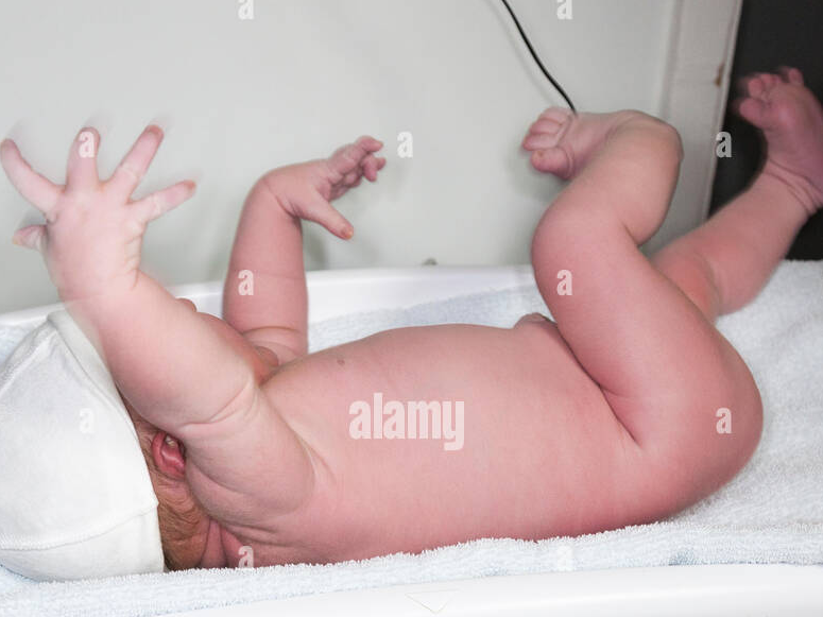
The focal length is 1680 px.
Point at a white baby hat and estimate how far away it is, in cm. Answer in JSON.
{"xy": [49, 467], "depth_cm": 70.2}
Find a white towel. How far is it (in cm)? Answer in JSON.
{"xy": [781, 510], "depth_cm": 77.2}
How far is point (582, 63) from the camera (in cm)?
95.4
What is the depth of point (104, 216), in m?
0.65
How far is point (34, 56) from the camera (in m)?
0.84
